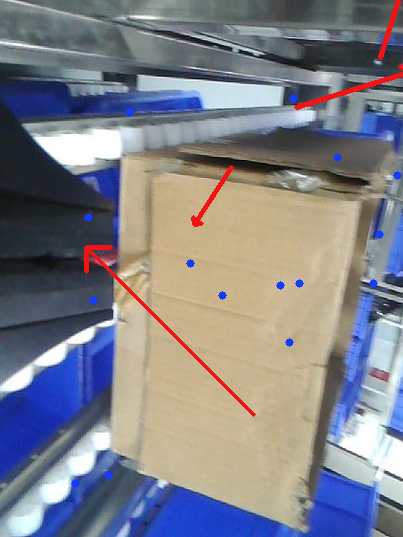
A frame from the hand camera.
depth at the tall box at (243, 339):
37.6 cm
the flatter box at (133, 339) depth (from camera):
42.6 cm
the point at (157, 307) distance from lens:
40.2 cm
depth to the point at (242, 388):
39.1 cm
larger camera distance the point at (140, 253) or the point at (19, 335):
The point at (140, 253)
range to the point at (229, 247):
35.4 cm
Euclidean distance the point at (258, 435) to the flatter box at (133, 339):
13.4 cm
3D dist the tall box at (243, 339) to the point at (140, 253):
11.0 cm
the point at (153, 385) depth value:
43.2 cm
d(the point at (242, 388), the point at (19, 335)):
33.1 cm
